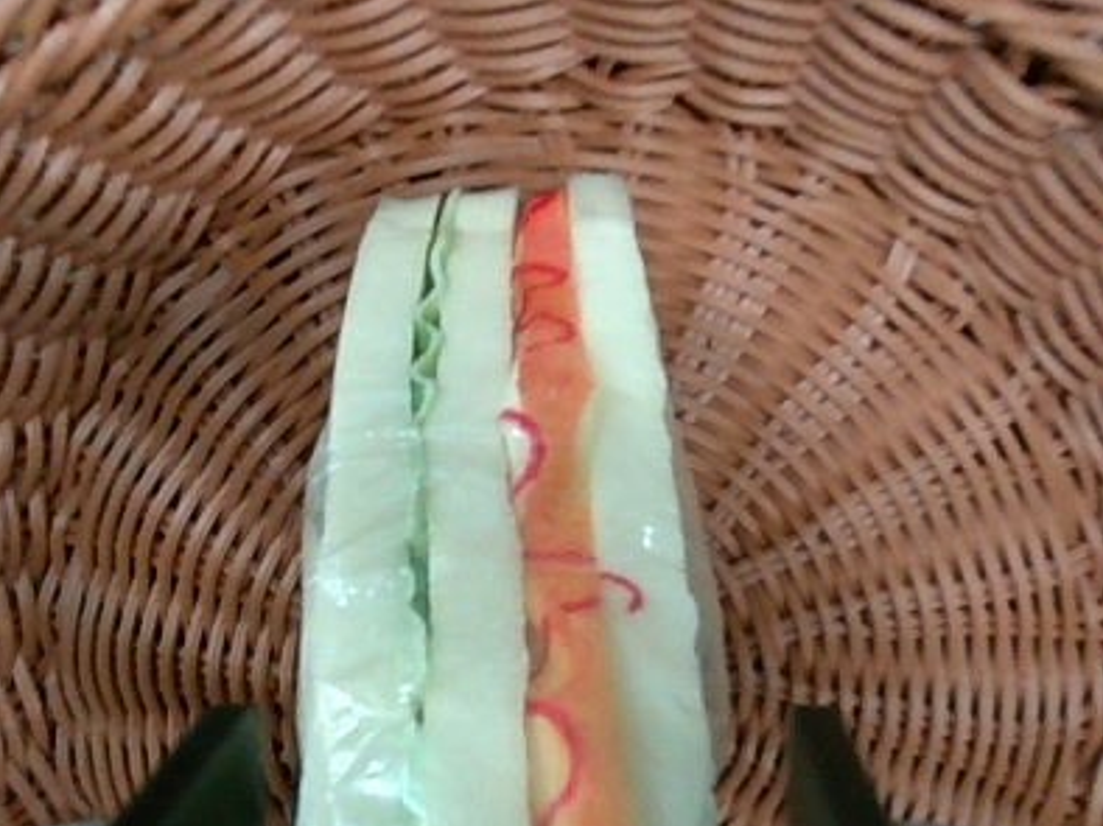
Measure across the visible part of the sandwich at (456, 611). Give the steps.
Real span: about 5.3 cm
Edges: (303, 611), (701, 611)
Apparent span = 701 - 303 = 398 px
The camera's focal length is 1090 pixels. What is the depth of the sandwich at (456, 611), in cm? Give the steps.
Distance from the camera = focal length * real span / apparent span = 1090 * 5.3 / 398 = 14.5 cm
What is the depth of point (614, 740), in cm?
12.9
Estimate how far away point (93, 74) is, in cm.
17.2
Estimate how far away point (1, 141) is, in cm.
17.2
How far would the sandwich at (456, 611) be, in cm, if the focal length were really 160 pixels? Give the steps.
Distance from the camera = focal length * real span / apparent span = 160 * 5.3 / 398 = 2.1 cm
